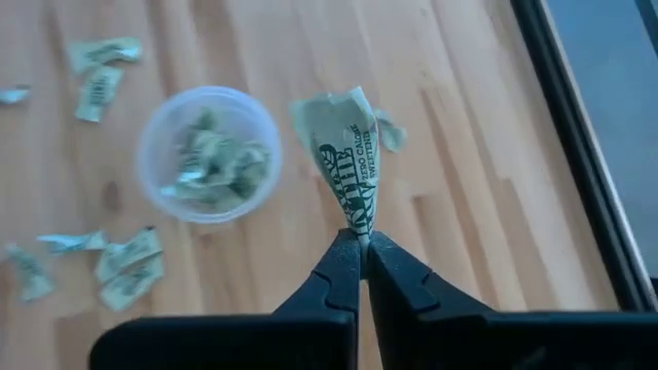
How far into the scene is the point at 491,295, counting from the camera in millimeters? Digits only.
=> 340
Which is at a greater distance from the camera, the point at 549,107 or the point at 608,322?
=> point at 549,107
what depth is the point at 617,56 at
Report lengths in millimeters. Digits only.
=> 1391
